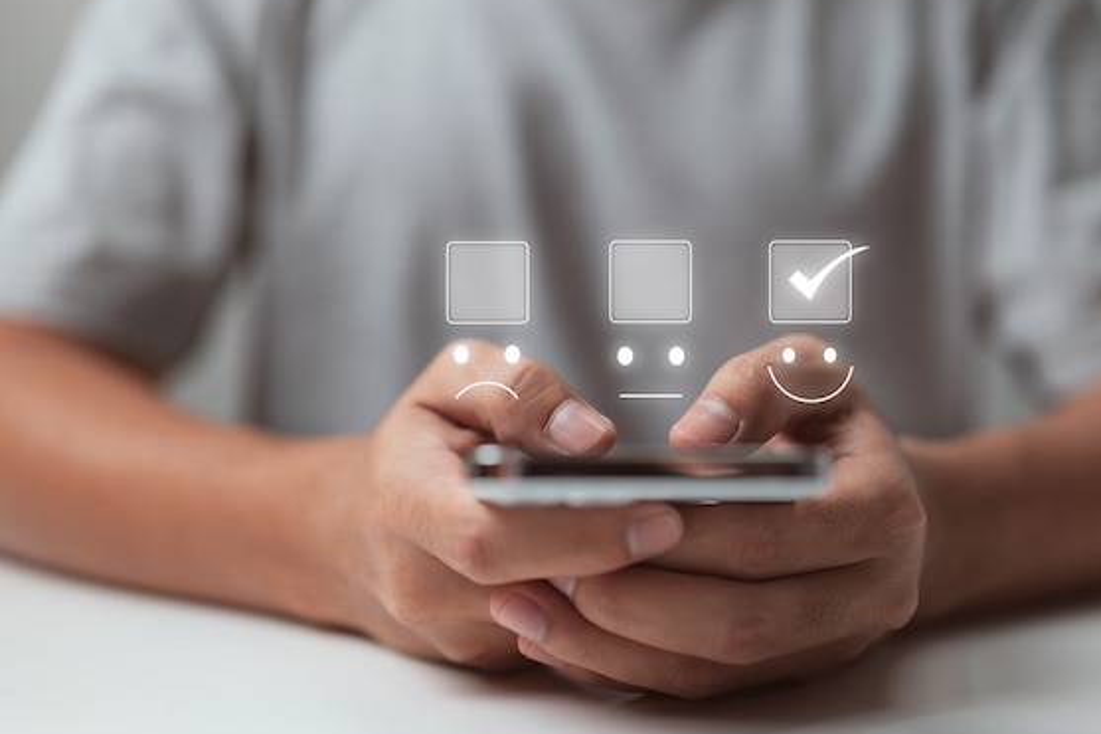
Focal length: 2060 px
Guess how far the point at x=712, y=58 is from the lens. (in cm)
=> 62.1
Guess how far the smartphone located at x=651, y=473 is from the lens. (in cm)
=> 43.6
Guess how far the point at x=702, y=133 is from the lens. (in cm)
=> 59.9
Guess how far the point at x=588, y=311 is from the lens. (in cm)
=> 54.6
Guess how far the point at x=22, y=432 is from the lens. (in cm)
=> 63.9
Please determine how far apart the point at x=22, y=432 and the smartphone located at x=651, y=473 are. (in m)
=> 0.279
